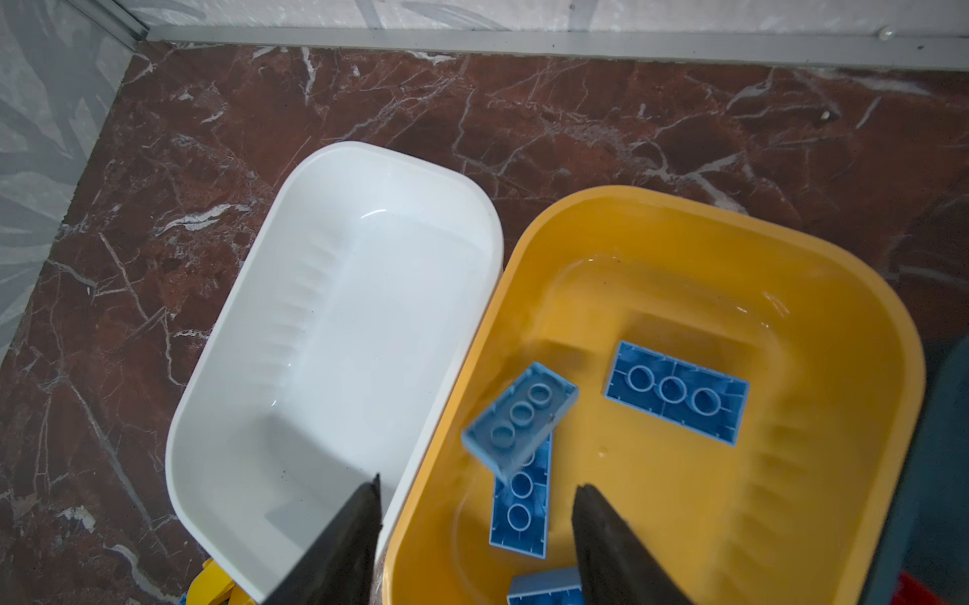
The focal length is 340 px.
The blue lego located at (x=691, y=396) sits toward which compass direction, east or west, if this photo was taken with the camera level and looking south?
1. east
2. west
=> 2
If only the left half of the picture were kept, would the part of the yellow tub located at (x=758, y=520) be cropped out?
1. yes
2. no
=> 1
